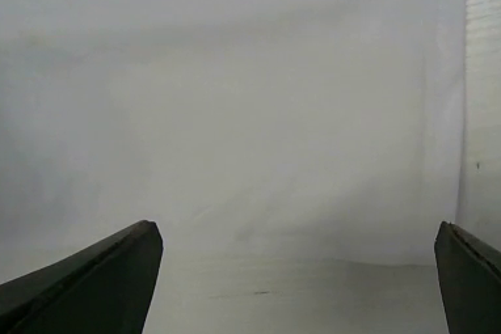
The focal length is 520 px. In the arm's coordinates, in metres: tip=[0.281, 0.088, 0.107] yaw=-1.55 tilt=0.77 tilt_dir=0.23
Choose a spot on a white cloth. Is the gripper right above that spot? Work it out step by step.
White cloth: at (209, 47)
Where the gripper would land: (345, 186)
Error right in the image: about -0.067 m
Error up in the image: about 0.064 m
Image right, in the arm's axes = (cos(yaw), sin(yaw)) = (cos(-1.55), sin(-1.55)) = (0.021, -1.000)
Image up, in the arm's axes = (-sin(yaw), cos(yaw)) = (1.000, 0.021)
Move = error right * image right + error up * image up = -0.067 * (0.021, -1.000) + 0.064 * (1.000, 0.021) = (0.063, 0.068) m
Target = tip + move = (0.281, 0.088) + (0.063, 0.068) = (0.344, 0.156) m
Distance to move = sqrt(0.063^2 + 0.068^2) = 0.093 m
Lined up (within 0.02 m)? 0.093 >= 0.02, so no
